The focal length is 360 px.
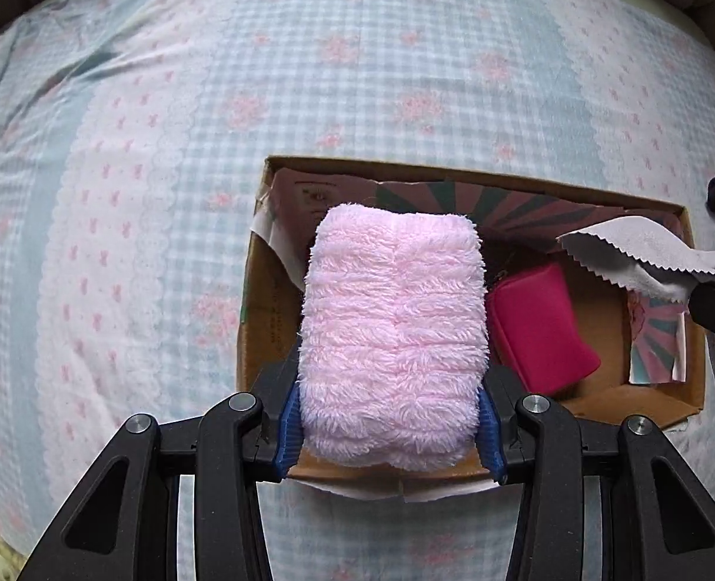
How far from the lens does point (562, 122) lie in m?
0.31

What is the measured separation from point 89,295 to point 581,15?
2.323 ft

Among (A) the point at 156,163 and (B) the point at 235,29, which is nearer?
(A) the point at 156,163

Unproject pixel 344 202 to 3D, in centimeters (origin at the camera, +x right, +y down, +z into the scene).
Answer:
(-0.9, -5.7, 23.3)

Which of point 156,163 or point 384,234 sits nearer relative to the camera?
point 384,234

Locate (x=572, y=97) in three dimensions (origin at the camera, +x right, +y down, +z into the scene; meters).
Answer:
(0.241, -0.212, 0.313)

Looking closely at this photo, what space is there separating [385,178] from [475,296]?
0.438 ft

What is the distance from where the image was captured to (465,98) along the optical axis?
31.1 centimetres

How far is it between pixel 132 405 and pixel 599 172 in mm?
507

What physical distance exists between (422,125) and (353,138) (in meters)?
0.07

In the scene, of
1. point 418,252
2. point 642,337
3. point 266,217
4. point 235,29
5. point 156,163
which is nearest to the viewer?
point 418,252

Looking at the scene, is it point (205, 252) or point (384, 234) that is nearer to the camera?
point (384, 234)

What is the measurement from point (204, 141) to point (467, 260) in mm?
306

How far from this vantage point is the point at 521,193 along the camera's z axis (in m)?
0.21

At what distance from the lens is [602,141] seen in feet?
1.01

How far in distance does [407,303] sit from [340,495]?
0.763ft

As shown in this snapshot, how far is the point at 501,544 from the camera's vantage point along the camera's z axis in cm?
24.7

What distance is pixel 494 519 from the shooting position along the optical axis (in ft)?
0.83

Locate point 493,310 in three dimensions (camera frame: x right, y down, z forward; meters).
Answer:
(0.098, 0.016, 0.250)

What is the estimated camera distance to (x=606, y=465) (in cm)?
6.3

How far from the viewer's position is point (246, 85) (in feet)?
1.03

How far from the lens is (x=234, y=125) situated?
308 mm

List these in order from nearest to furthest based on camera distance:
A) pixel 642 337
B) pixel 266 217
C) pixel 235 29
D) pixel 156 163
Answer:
1. pixel 266 217
2. pixel 642 337
3. pixel 156 163
4. pixel 235 29
